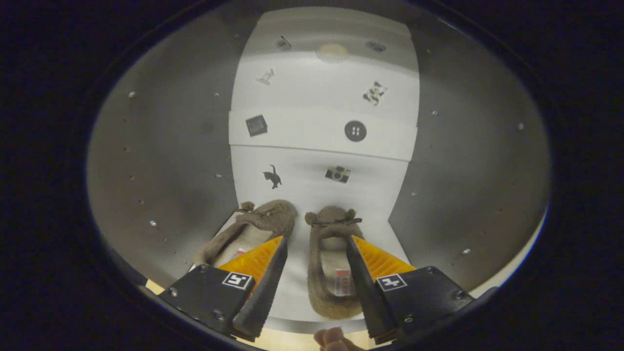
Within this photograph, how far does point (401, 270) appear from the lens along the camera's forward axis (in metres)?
0.077

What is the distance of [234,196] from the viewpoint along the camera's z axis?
0.971ft

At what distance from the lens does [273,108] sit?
0.237 m

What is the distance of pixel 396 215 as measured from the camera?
0.927ft

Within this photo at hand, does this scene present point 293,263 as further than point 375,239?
No

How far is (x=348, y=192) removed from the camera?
0.953ft

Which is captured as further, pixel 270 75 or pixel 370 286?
pixel 270 75

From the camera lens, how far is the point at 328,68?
0.203 meters

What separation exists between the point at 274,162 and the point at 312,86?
0.557 ft

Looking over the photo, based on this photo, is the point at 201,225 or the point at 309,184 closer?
the point at 201,225

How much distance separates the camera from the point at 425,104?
19.5 cm

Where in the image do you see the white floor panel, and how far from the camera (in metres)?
(312, 192), 0.295 metres

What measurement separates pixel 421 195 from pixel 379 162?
0.102m

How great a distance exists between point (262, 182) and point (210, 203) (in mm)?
113

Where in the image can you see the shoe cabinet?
(161, 161)

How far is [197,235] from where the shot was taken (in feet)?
0.555

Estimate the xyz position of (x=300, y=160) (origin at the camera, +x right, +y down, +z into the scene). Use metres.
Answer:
(-0.028, -0.035, 0.271)

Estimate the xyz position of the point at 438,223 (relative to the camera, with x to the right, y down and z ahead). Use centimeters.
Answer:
(17.0, 7.3, 15.8)

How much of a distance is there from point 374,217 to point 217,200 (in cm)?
31.3
